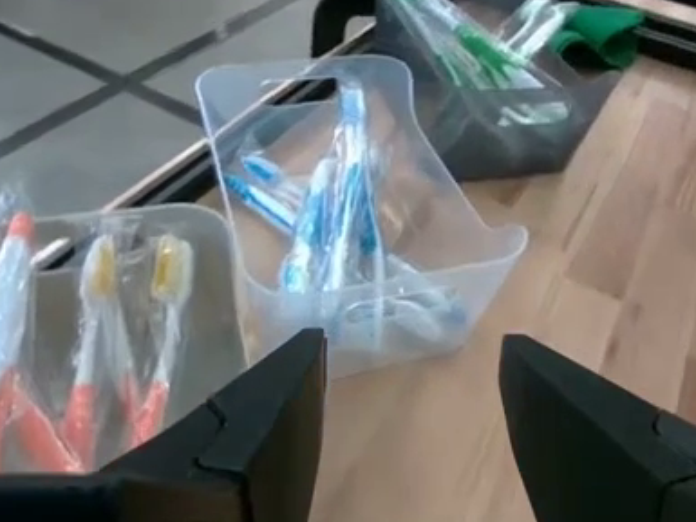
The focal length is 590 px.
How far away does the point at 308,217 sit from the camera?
1.095 ft

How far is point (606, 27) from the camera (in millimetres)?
574

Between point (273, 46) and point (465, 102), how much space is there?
216.2cm

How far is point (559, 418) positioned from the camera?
7.9 centimetres

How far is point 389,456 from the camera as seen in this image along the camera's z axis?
0.284 m

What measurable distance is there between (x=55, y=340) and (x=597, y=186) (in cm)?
38.8

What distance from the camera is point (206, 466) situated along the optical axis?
0.199ft

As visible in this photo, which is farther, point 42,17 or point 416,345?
point 42,17

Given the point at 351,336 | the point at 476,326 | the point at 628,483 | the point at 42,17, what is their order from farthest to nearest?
the point at 42,17, the point at 476,326, the point at 351,336, the point at 628,483

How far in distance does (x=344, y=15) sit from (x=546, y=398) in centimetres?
56.2

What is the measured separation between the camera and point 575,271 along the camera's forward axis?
38.3cm

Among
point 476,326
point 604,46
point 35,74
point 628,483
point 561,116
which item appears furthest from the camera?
point 35,74

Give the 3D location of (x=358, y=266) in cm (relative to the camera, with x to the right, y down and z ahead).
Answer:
(0.6, 0.3, 32.8)

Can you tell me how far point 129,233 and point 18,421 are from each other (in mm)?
88

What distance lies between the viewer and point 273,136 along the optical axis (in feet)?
1.331

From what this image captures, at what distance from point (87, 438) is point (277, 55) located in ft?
7.495

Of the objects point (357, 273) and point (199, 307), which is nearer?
point (199, 307)

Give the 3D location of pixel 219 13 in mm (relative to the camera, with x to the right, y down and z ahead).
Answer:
(-555, -1075, 2559)

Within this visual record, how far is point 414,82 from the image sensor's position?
41.0 cm

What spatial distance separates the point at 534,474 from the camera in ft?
0.290

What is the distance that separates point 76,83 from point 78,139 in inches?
13.89

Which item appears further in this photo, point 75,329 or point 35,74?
point 35,74

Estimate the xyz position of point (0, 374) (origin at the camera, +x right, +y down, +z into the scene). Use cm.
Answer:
(-12.9, 4.2, 21.9)
